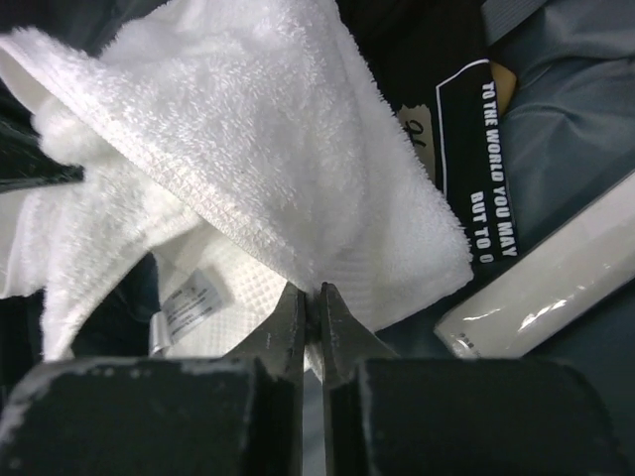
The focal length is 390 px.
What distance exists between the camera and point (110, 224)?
15.7 centimetres

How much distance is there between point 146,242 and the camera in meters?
0.158

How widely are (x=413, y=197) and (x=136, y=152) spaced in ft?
0.352

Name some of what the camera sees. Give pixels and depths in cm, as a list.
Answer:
- white bar (540, 282): 16.9 cm
- black lettered label (474, 159): 18.8 cm
- thinner waffle cloth (232, 282): 21.6 cm

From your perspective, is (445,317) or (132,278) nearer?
(445,317)

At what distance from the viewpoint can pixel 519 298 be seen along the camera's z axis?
17.2 cm

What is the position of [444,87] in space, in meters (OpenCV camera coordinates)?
(0.065, -0.082, 0.205)

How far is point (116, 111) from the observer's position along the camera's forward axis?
0.351 feet

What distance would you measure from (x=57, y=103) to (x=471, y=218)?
179 mm

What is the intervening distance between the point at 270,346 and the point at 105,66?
0.095 metres

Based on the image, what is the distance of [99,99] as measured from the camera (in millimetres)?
106

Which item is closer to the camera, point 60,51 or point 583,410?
point 583,410

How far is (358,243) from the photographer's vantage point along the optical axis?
0.497ft

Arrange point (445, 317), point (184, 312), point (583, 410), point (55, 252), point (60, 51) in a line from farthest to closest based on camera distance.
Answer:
point (184, 312) → point (445, 317) → point (55, 252) → point (60, 51) → point (583, 410)

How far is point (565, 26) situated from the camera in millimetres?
185

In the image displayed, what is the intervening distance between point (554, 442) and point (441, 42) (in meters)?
0.225

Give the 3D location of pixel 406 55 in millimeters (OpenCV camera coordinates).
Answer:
(48, -105, 216)

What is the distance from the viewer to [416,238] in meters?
0.161
